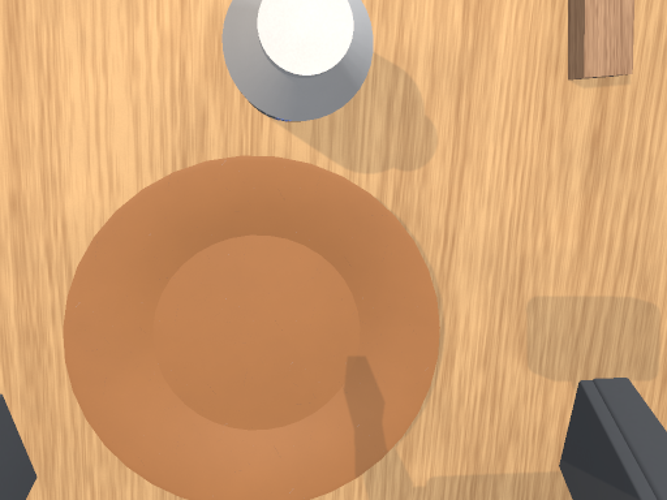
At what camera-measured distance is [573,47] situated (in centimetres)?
33.2

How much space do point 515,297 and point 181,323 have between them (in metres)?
0.20

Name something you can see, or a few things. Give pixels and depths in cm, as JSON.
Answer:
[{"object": "bottle", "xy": [297, 51], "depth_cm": 18.6}, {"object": "block", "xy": [599, 38], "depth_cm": 32.1}, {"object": "plate", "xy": [252, 331], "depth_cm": 34.9}]

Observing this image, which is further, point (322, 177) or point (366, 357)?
point (366, 357)

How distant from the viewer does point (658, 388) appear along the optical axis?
391mm

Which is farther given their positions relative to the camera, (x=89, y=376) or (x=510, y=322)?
(x=510, y=322)

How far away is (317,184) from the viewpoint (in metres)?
0.32

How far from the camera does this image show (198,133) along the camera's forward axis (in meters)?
0.33

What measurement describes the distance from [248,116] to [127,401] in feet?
0.58

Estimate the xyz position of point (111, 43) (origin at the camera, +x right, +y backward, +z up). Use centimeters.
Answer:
(-11.7, -31.2, 10.9)

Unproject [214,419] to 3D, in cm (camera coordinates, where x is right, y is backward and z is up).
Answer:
(-7.2, -35.8, -10.2)

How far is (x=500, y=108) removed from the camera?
1.119 feet

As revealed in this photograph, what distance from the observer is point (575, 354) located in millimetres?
379

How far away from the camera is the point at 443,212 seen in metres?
0.35

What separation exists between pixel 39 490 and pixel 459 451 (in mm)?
261

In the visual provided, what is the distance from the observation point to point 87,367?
1.088 ft

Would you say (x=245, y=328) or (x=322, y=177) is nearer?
(x=322, y=177)

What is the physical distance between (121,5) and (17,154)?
9.7cm
